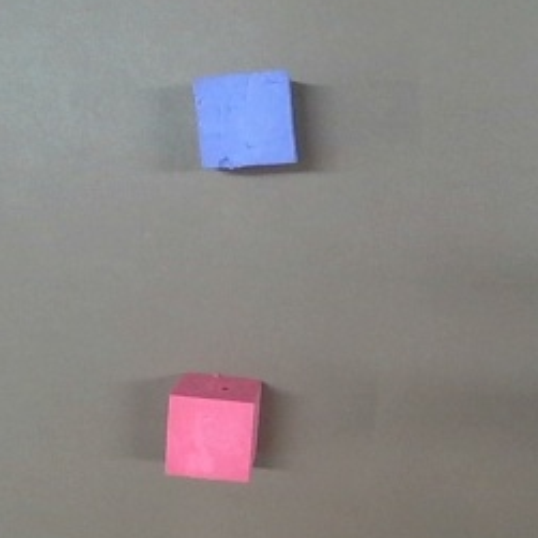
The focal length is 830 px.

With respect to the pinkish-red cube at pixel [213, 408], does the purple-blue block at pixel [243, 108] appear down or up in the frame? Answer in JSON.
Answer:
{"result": "up"}
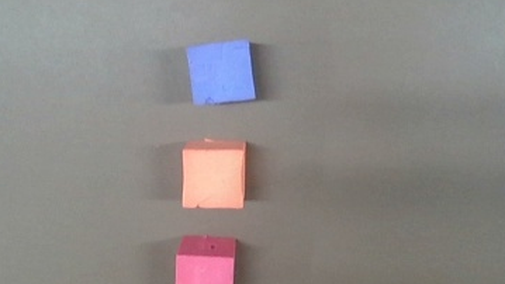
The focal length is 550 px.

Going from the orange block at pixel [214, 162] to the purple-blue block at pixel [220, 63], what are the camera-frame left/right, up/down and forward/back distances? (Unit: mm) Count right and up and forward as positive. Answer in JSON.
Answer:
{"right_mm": 6, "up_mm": 97, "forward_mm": -8}
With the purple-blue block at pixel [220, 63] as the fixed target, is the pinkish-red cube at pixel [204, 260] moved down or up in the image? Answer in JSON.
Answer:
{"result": "up"}
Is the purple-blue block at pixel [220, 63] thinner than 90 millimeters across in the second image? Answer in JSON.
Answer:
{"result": true}
